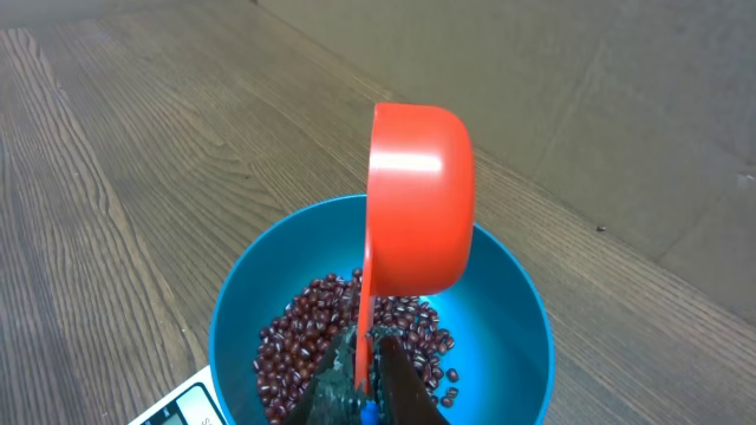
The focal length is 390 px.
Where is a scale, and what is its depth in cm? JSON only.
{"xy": [187, 401], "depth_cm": 23.3}
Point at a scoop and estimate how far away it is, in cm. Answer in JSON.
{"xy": [421, 170], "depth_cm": 9.7}
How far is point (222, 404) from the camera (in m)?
0.156
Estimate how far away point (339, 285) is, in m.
0.264
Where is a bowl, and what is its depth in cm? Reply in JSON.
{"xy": [491, 313], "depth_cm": 23.6}
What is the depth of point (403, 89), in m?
0.550
